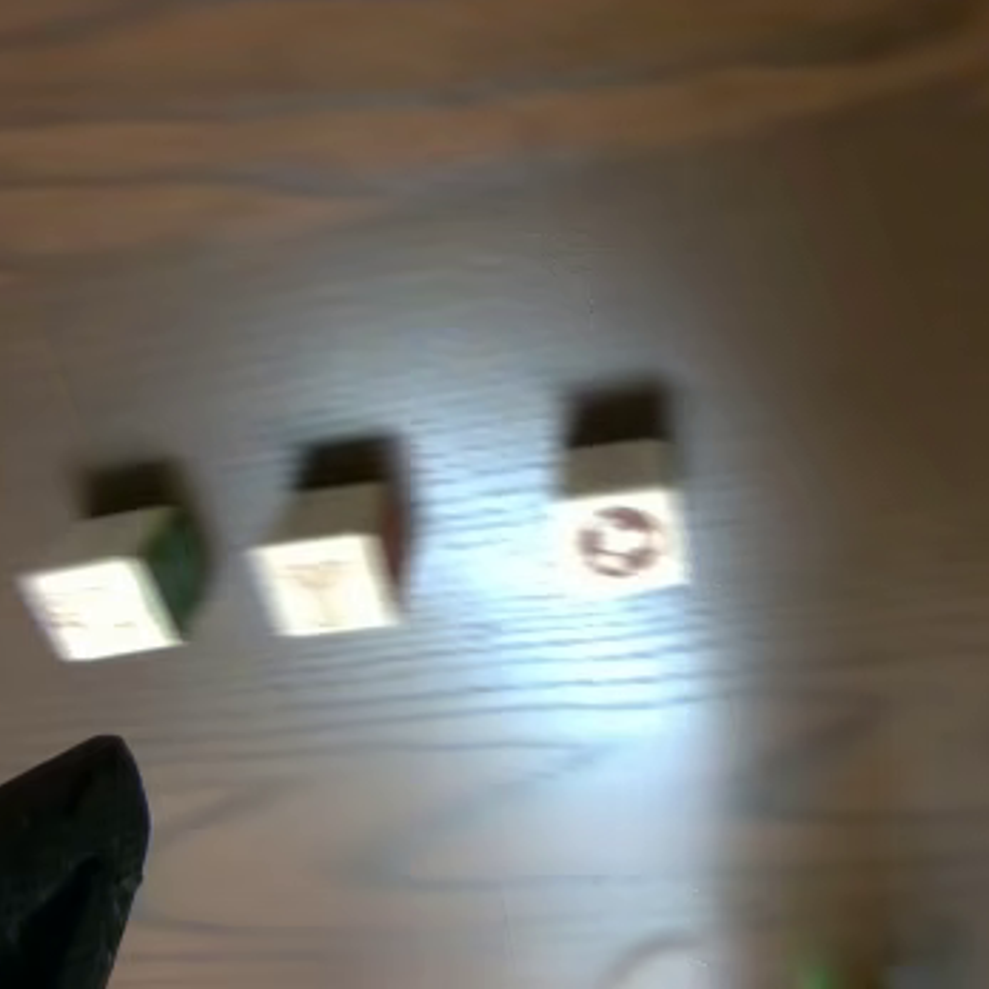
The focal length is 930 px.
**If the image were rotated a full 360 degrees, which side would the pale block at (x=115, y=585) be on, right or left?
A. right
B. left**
B

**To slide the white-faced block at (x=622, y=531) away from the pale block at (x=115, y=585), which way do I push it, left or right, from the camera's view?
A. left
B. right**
B

